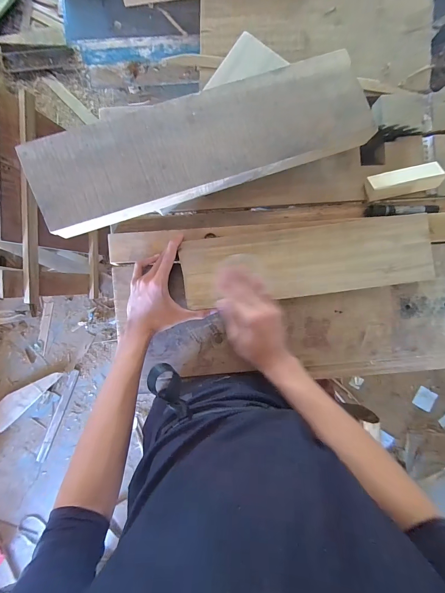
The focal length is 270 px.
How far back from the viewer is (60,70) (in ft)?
4.350

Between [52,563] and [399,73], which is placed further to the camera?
[399,73]

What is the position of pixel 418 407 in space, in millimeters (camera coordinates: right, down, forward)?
(995, 563, 1388)

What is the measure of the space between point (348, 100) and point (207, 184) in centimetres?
24.5

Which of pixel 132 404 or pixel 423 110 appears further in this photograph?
pixel 423 110

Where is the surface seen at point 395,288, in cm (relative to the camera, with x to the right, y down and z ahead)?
(31.3, -1.4, 49.5)

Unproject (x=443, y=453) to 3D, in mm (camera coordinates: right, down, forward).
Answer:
(1110, 785, 1370)

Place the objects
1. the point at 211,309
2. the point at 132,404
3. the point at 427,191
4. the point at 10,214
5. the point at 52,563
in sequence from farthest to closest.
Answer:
the point at 10,214 > the point at 427,191 > the point at 211,309 > the point at 132,404 > the point at 52,563

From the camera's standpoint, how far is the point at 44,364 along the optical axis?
1.329 m

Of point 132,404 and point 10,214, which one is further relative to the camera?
point 10,214

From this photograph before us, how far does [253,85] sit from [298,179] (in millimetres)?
160

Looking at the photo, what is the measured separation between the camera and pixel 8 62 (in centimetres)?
126.5

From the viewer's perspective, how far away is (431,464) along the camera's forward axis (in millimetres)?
1359

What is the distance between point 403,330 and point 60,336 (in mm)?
1408

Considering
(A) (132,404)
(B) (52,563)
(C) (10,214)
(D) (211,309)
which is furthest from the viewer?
(C) (10,214)

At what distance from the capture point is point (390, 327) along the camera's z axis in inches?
19.55

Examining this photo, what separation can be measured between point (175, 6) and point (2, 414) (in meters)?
1.658

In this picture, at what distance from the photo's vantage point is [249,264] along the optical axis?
446 millimetres

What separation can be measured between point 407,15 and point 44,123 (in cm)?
107.2

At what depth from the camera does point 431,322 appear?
504 mm

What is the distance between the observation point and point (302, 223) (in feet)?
1.613

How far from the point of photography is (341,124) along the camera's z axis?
16.33 inches

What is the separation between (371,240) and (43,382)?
1.497m
